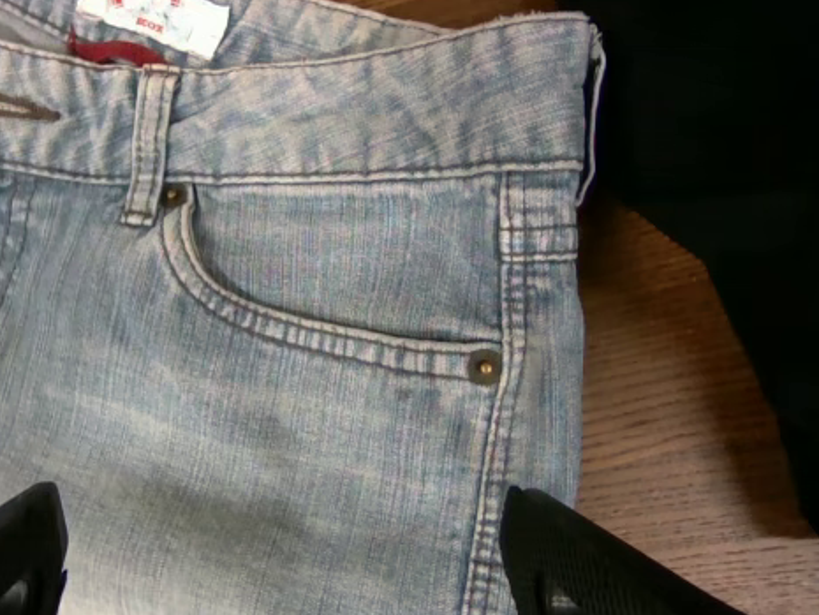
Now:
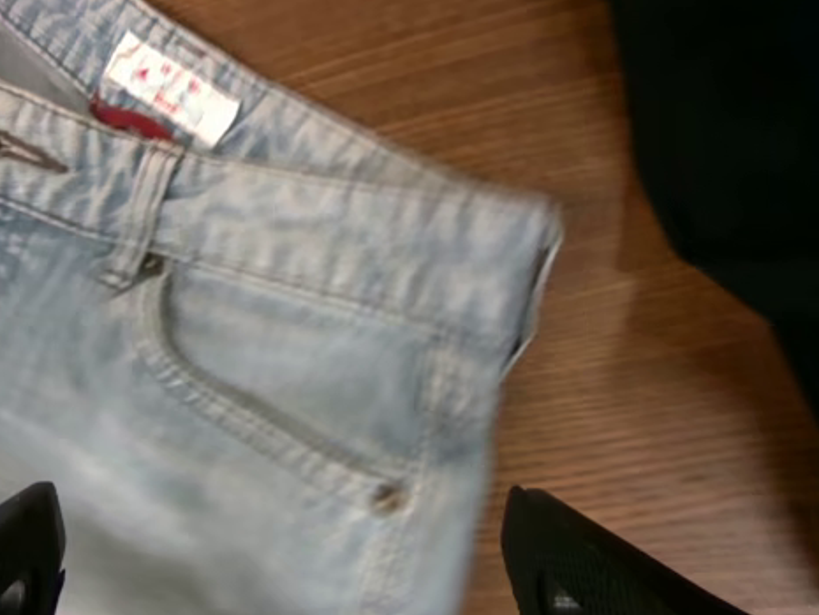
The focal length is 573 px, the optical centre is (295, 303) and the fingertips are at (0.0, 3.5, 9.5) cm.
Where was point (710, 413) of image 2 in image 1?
[648, 359]
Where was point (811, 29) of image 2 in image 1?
out of view
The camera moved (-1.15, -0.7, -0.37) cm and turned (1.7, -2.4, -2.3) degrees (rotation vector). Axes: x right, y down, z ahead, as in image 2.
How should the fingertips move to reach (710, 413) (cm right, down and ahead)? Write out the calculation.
In image 1: (648, 359)
Lens distortion: small, but the shift is too small to rely on once the turn is undone
Depth: about 17.5 cm
Right of the camera = (x - centre x) * depth / focal length = (710 - 295) * 17.5 / 573 = 12.7 cm
Down from the camera = (y - centre y) * depth / focal length = (413 - 303) * 17.5 / 573 = 3.4 cm
From the fingertips = (right, down, depth) - fingertips = (12.7, 3.4, 17.5) - (0.0, 3.5, 9.5) = (12.7, -0.1, 8.0) cm
If I closed now, would that point be between the fingertips? no
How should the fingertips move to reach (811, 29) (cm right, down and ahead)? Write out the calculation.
In image 1: out of view, so can't triangulate
Depth: about 13.6 cm
Right of the camera: about 12.4 cm
Down from the camera: about -6.6 cm
From the fingertips = (right, down, depth) - fingertips = (12.4, -6.6, 13.6) - (0.0, 3.5, 9.5) = (12.4, -10.1, 4.1) cm
If I closed now, would that point be between the fingertips? no
